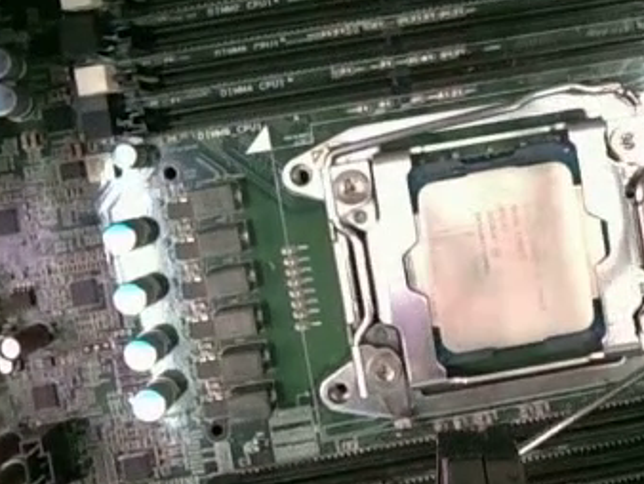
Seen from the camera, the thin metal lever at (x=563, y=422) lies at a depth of 190 mm.
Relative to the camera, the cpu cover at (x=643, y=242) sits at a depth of 180 mm.
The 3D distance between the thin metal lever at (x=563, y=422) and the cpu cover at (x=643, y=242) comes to 50 mm.
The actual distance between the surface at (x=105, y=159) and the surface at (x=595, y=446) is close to 143 mm.
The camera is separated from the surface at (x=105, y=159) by 195 mm.
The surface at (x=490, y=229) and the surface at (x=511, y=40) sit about 48 mm from each other.
